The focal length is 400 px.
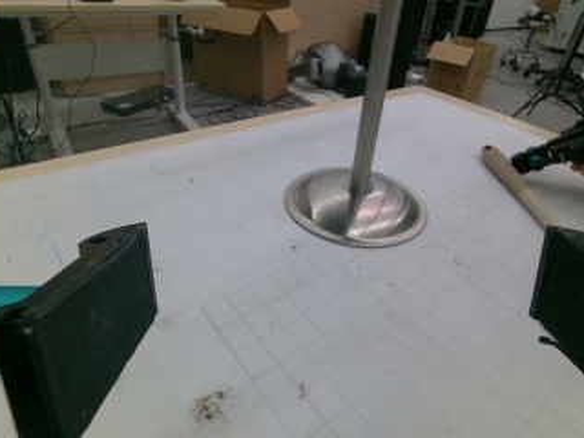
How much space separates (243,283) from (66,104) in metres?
2.352

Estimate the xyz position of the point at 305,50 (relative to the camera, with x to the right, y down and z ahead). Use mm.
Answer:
(94, -1137, 2660)

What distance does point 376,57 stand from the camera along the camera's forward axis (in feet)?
1.085

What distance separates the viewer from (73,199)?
1.303 feet

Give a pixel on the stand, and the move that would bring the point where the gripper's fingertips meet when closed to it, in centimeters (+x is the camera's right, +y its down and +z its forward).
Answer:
(354, 208), offset (5.1, -1.8, 28.9)

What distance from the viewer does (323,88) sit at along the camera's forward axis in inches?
102.20

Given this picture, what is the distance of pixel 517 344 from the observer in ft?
0.920

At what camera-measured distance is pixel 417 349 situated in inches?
10.72

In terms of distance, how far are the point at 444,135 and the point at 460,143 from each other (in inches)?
1.12

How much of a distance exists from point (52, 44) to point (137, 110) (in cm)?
55.2

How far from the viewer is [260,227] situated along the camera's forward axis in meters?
0.379

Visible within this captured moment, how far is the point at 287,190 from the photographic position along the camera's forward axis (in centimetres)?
42.7

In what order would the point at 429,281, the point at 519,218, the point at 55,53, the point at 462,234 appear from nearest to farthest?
the point at 429,281 < the point at 462,234 < the point at 519,218 < the point at 55,53

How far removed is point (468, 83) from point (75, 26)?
91.29 inches

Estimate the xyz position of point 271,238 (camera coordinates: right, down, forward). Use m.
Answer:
(-0.019, 0.018, 0.366)

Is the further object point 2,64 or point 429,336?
point 2,64

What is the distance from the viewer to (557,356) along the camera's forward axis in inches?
10.73

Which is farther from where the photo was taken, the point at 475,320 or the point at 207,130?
the point at 207,130
